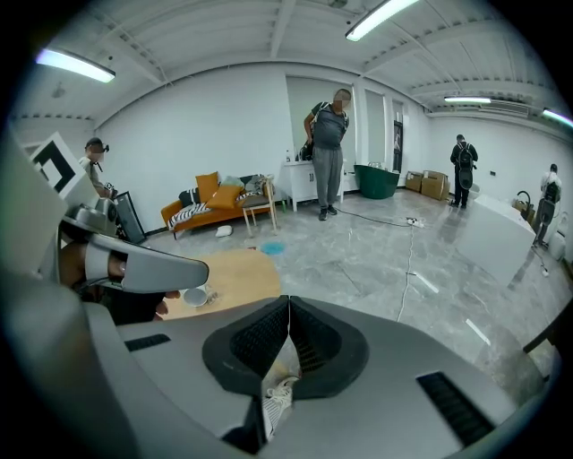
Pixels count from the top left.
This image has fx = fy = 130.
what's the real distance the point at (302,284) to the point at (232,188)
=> around 167 centimetres
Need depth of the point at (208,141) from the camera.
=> around 180 centimetres
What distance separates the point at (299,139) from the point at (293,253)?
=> around 207 centimetres
